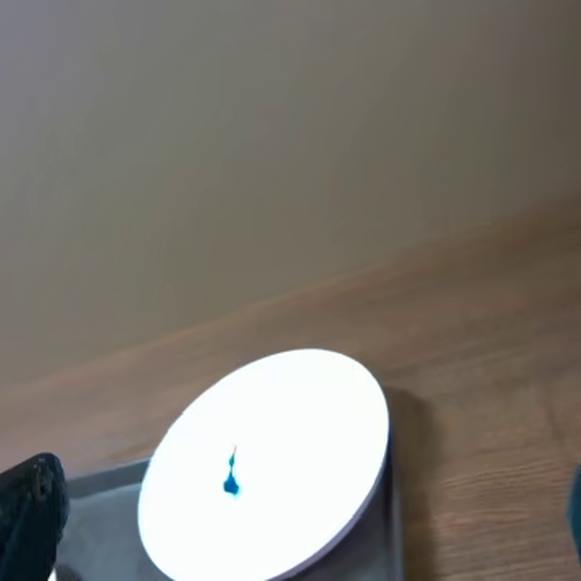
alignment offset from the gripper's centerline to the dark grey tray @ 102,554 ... left by 15.6 centimetres, then down by 25.7 centimetres
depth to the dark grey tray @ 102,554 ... 37.2 centimetres
